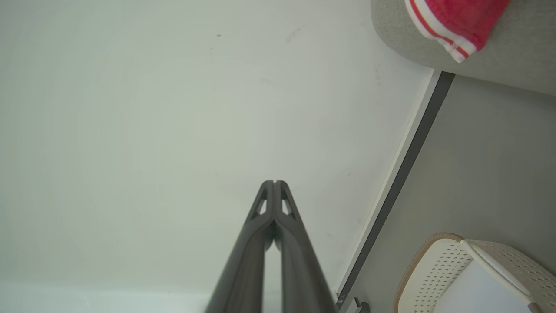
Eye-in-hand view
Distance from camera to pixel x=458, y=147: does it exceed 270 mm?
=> Yes.
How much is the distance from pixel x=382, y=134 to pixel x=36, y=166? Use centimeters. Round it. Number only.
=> 101
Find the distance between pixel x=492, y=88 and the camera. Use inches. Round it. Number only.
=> 17
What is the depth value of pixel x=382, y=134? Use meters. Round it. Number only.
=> 0.62
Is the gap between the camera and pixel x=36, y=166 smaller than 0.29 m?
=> No.
